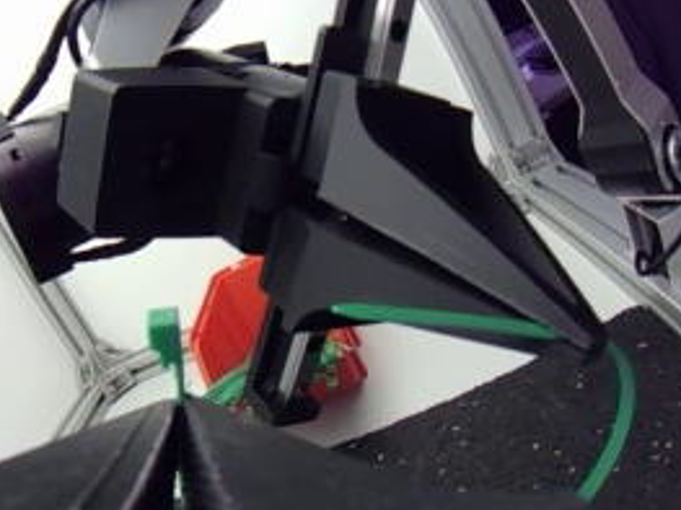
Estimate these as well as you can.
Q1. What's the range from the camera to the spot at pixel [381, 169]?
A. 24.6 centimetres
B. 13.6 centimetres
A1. B. 13.6 centimetres

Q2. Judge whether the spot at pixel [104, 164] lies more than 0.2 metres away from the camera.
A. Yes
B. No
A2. B. No

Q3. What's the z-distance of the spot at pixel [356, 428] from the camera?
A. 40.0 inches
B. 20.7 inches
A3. B. 20.7 inches

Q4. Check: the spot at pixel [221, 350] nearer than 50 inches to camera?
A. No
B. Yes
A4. B. Yes

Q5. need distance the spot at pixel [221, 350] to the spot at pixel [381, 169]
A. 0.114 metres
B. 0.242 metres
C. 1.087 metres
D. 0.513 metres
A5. D. 0.513 metres

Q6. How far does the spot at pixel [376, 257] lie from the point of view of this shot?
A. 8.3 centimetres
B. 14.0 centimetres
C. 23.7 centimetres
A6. B. 14.0 centimetres

